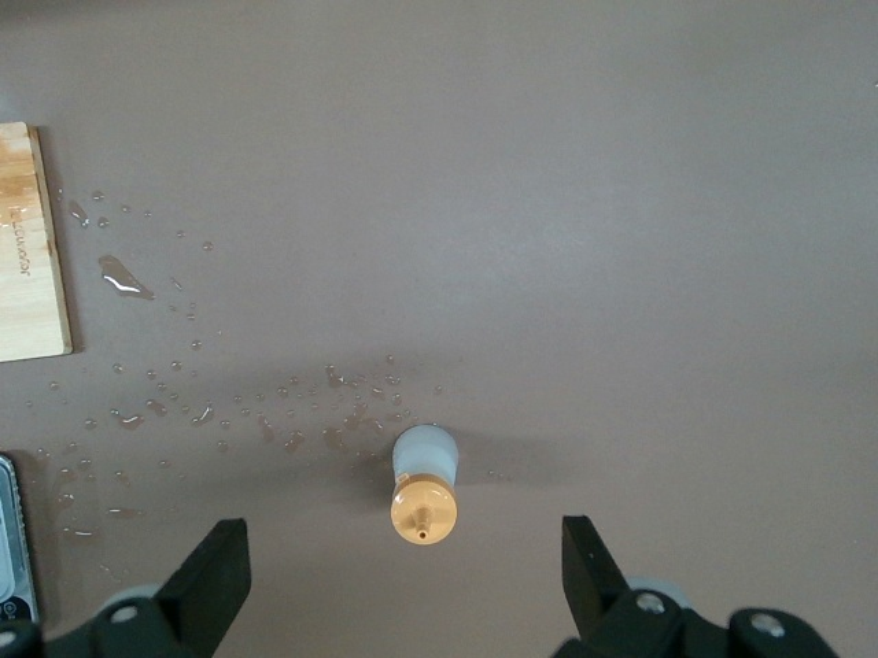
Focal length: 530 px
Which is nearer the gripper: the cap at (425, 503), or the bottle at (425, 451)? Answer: The cap
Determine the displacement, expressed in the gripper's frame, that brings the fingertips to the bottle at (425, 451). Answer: 1 mm to the left, 94 mm down, 331 mm forward
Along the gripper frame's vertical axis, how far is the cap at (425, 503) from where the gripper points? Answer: 106 mm down
